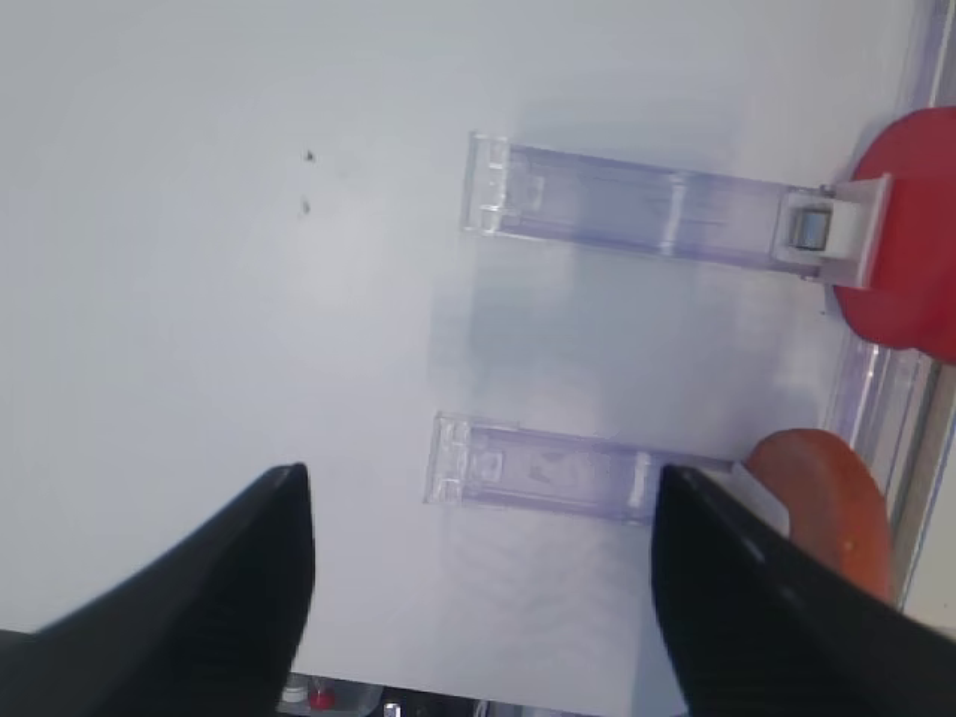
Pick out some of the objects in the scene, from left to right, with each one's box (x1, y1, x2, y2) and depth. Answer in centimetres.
- reddish-brown oval object: [745, 429, 892, 602], 23.0 cm
- red round object: [835, 108, 956, 363], 23.7 cm

